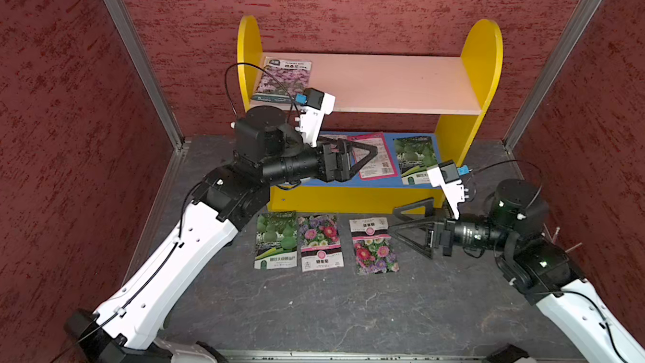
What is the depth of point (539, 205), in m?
0.485
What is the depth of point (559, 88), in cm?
101.7
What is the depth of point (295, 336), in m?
0.825
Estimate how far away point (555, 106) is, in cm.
104.3
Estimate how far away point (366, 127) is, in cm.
124.0
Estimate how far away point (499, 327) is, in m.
0.842
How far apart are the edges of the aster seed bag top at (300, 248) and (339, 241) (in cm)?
11.3
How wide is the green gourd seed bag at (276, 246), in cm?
11.8
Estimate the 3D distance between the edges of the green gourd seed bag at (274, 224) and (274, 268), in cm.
12.5
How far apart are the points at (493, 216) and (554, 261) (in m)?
0.099
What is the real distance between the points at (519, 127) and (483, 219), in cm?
78.9
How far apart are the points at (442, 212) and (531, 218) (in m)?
0.127
